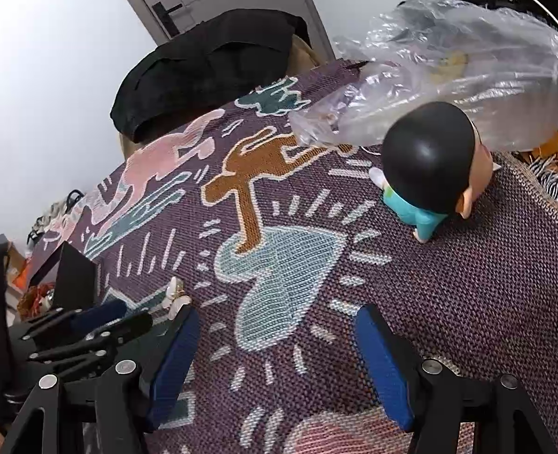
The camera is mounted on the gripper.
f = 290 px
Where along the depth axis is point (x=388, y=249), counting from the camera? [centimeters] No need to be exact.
19
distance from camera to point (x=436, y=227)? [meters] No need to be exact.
0.18
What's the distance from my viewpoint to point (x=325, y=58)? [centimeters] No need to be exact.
155
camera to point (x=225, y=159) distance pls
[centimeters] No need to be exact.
35
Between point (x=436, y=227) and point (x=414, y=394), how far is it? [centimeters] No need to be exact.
14
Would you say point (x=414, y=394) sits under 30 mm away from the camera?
No.
